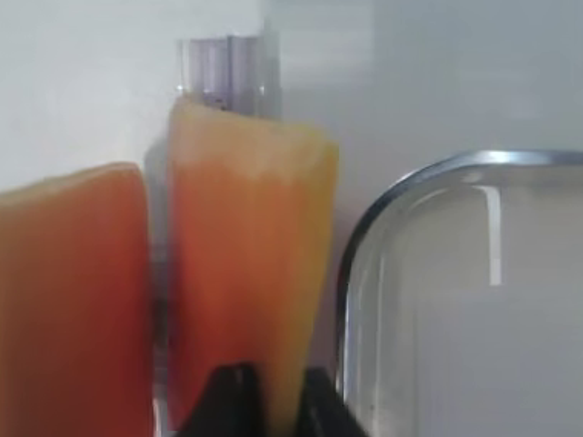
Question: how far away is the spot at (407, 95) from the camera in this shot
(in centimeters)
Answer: 17.0 cm

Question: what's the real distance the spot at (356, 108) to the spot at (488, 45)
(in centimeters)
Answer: 3.1 cm

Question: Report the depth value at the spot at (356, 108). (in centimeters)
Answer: 17.1 cm

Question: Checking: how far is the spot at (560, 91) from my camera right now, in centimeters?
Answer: 16.9 cm

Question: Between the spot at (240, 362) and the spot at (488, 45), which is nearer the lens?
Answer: The spot at (240, 362)

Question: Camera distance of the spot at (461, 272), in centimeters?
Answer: 18.2 cm

